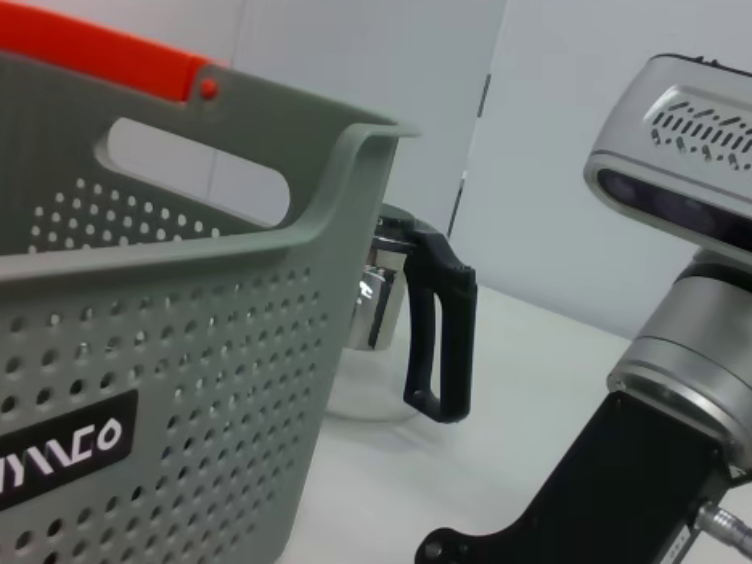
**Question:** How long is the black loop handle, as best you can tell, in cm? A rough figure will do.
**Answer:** 11 centimeters

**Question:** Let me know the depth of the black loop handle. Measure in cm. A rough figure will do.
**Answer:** 56 centimeters

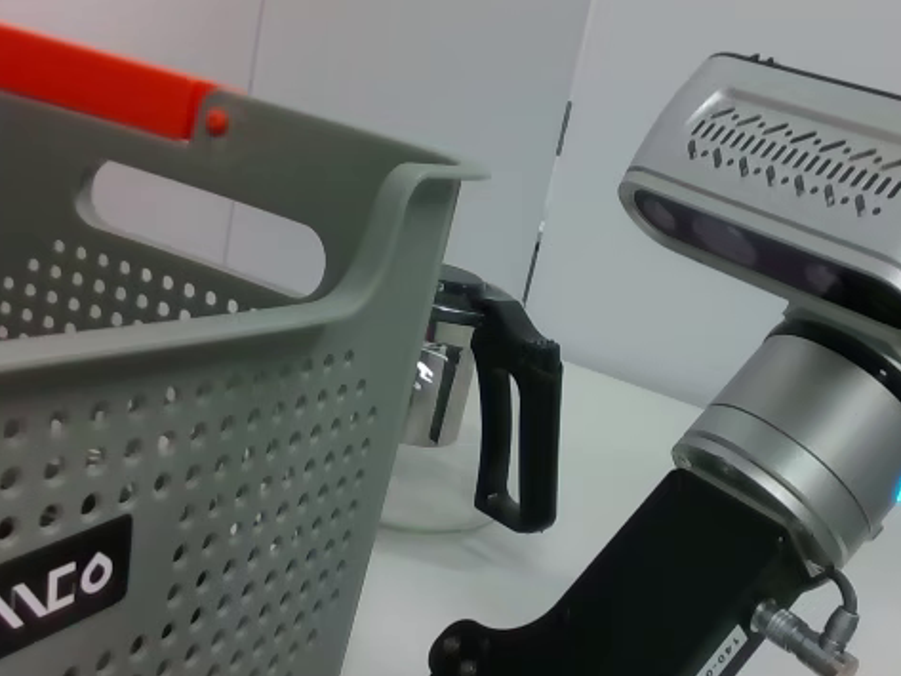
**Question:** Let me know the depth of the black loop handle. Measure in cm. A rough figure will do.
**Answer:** 54 centimeters

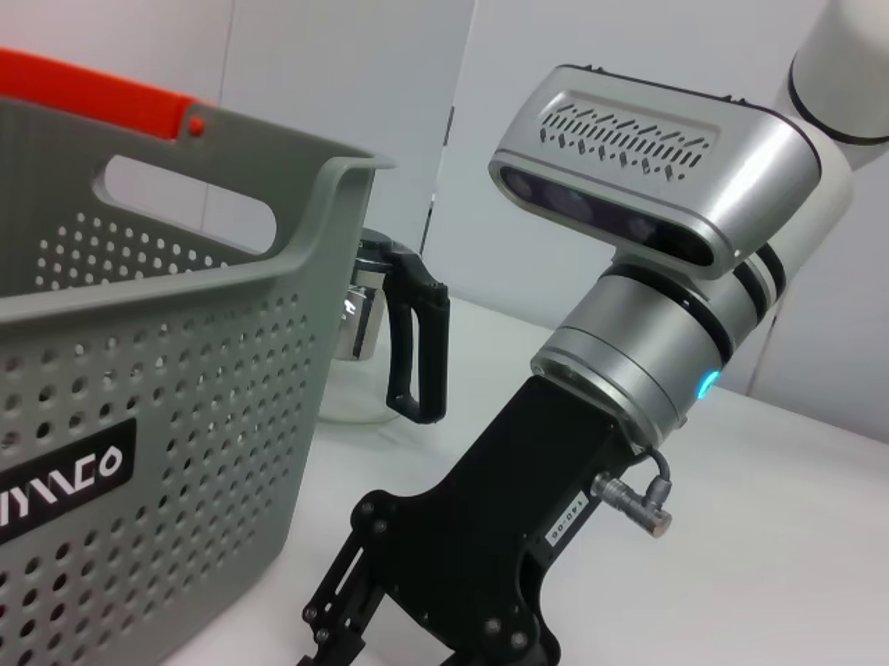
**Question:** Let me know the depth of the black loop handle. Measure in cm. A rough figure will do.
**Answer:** 53 centimeters

